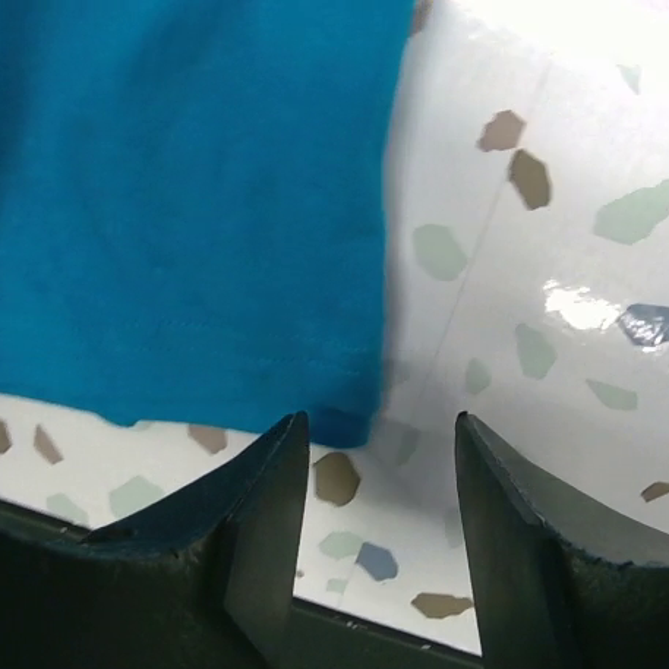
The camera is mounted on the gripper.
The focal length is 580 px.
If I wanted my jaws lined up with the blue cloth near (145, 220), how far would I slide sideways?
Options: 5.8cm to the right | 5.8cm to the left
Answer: 5.8cm to the left
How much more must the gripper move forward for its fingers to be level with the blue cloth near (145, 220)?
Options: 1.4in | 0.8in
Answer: 1.4in
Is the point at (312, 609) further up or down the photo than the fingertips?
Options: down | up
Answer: down
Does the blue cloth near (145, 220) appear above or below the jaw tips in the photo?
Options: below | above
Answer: above
